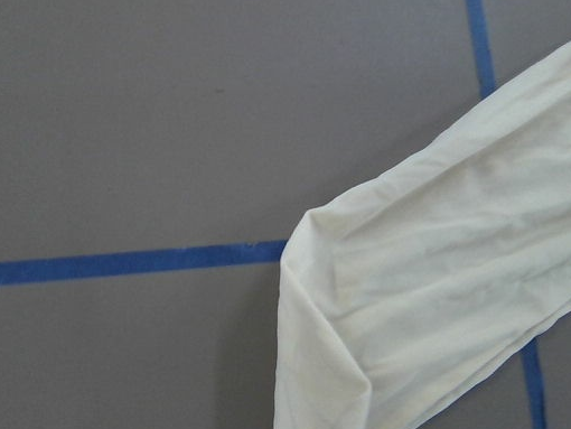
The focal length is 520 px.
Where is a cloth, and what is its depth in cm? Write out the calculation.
Position in the image: (426, 274)
Opposite edges: (391, 169), (525, 341)
Size in pixels = √((525 - 391)² + (341 - 169)²) = 218 px
Real size ≈ 11.4 cm
Distance from the camera = focal length · real size / size in pixels = 520 · 11.4 / 218 = 27.2 cm
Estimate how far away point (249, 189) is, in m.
0.246
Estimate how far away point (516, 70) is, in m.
0.288
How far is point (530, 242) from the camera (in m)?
0.268
